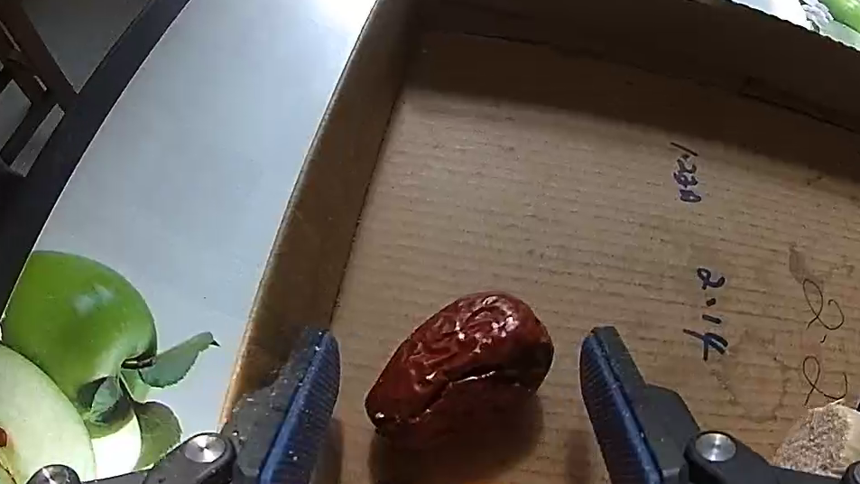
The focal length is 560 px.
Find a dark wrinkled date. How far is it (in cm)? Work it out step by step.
Position in the image: (485, 352)
Edge pixels: (375, 424), (537, 319)
Size in pixels = sqrt((537 - 375)^2 + (424 - 319)^2) = 193 px
Real size: about 4.2 cm
Depth = focal length * real size / size in pixels = 560 * 4.2 / 193 = 12.2 cm
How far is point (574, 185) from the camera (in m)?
0.166
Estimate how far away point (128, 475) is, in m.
0.071
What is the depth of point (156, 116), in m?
0.146
